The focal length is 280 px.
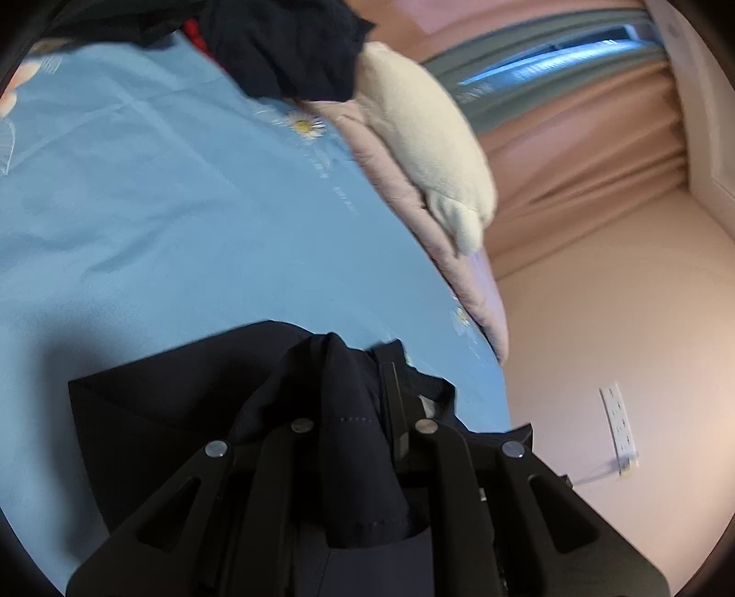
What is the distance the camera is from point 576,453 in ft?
2.65

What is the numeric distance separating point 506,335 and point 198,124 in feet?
3.41

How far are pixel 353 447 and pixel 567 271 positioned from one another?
176.1 centimetres

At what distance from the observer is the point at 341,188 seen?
0.41m

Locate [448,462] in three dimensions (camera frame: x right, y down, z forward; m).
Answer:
(0.023, 0.042, 0.064)

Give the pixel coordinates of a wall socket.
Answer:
(619,428)

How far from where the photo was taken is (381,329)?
0.35 meters

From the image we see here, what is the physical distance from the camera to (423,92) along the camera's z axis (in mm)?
451

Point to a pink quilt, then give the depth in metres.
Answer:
(465, 276), 0.735 metres

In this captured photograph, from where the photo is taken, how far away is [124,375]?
0.11 meters

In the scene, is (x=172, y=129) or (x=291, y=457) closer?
(x=291, y=457)

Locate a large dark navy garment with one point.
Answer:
(175, 405)

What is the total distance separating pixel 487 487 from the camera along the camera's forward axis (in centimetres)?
6.3

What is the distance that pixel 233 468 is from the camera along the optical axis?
0.210 feet

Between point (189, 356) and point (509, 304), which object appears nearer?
point (189, 356)

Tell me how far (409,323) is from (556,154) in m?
1.41

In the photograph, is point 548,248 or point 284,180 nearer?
point 284,180

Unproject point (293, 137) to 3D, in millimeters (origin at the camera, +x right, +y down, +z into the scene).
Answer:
(-101, -246, 355)

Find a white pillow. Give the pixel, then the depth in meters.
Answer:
[428,138], 0.488 meters

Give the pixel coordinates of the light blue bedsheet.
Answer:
(161, 207)

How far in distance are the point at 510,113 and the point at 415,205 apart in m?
0.98

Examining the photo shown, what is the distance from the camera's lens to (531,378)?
1173 millimetres
